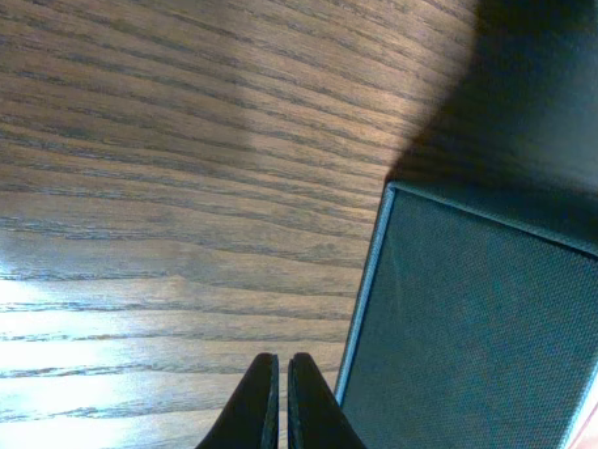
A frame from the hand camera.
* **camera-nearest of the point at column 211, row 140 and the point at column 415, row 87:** point at column 211, row 140
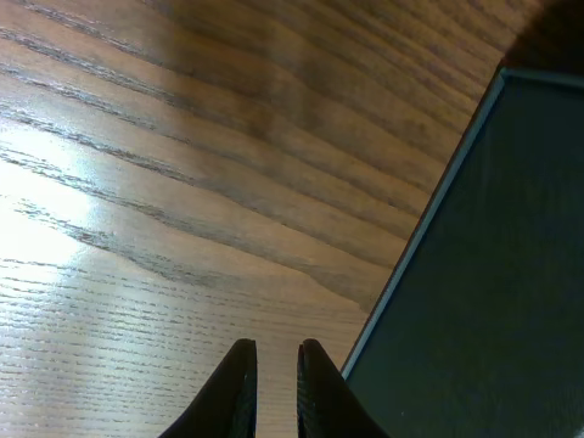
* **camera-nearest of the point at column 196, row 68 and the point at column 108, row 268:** point at column 196, row 68
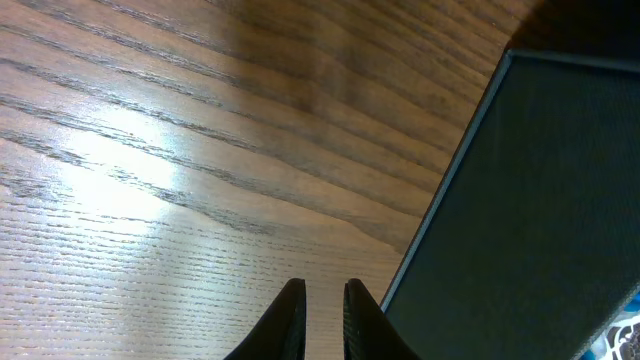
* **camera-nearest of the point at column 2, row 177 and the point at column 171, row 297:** point at column 2, row 177
